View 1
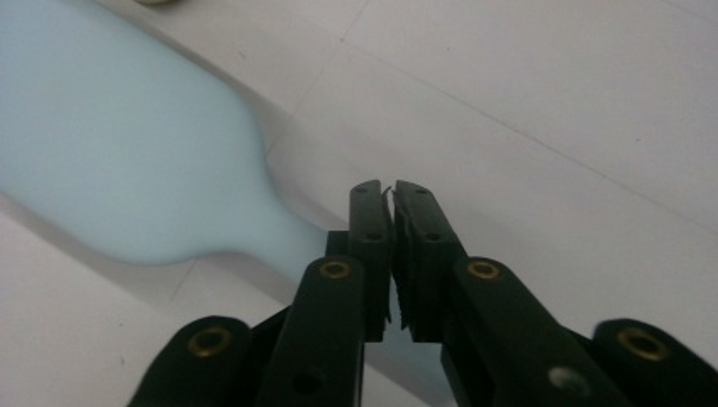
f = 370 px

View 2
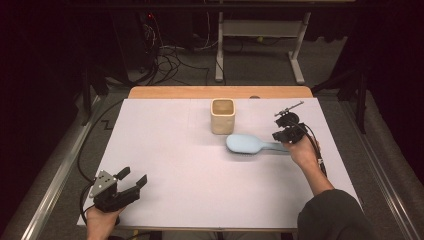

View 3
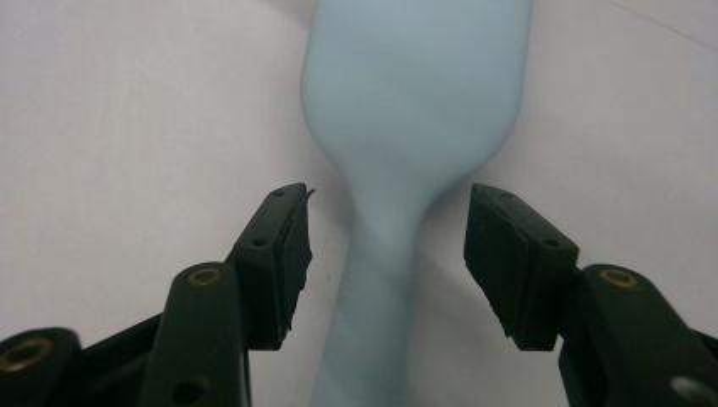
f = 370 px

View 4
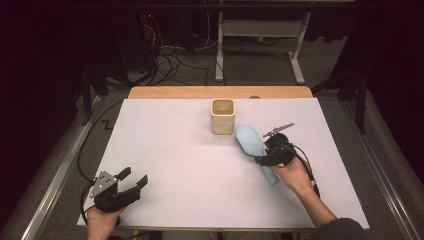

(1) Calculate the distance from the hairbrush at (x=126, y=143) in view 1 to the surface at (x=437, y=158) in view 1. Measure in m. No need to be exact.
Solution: 0.12 metres
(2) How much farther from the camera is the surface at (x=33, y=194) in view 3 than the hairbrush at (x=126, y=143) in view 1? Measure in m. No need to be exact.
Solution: 0.04 metres
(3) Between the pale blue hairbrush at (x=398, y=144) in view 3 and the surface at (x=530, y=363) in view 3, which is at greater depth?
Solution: The surface at (x=530, y=363) in view 3
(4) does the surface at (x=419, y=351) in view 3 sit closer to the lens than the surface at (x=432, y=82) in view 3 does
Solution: No
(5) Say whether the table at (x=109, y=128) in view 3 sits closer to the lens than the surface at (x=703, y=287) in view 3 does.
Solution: No
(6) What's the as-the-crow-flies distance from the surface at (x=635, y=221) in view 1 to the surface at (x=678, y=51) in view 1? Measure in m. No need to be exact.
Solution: 0.09 metres
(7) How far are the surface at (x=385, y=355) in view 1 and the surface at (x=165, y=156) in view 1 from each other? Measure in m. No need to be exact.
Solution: 0.11 metres
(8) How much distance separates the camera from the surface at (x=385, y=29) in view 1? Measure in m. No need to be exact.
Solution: 0.17 metres
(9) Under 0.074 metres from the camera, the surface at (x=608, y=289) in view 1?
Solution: No
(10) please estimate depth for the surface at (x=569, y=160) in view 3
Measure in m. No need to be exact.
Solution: 0.14 metres
